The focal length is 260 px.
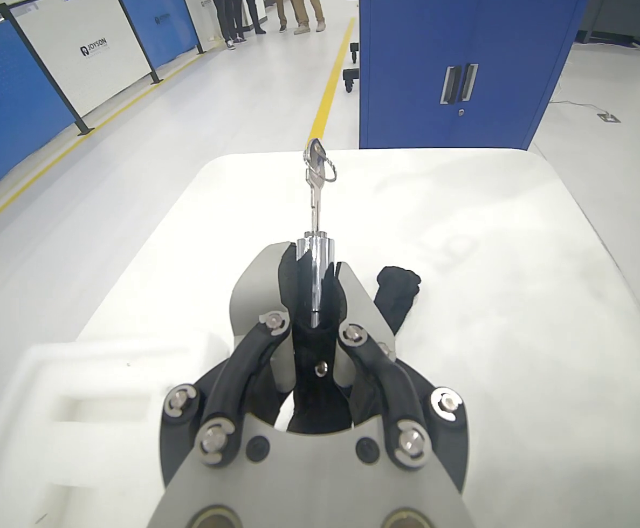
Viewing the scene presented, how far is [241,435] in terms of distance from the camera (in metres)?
0.061

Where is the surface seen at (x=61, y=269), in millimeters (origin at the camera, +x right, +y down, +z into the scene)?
(-1390, 30, 1286)

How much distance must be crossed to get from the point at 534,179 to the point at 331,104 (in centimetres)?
214.5

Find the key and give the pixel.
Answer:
(315, 194)

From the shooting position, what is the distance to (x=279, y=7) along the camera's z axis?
4.091 m

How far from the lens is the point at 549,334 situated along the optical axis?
0.759 feet

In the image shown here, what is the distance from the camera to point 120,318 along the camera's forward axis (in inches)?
11.56

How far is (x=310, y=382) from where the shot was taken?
11.1 cm

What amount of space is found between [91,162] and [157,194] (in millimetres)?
1115

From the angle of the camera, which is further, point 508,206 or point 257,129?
point 257,129

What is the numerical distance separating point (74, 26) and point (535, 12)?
12.719 feet

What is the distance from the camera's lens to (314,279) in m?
0.118

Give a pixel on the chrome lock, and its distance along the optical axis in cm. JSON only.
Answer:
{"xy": [320, 266], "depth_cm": 12.0}

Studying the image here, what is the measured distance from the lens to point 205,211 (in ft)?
1.342

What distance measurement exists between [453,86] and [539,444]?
0.995 m

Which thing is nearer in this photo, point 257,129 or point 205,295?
point 205,295

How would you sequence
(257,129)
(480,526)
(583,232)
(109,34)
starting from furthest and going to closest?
(109,34)
(257,129)
(583,232)
(480,526)

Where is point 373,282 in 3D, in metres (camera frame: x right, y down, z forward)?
(0.060, 0.021, 0.291)

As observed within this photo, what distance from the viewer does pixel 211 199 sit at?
1.406 ft
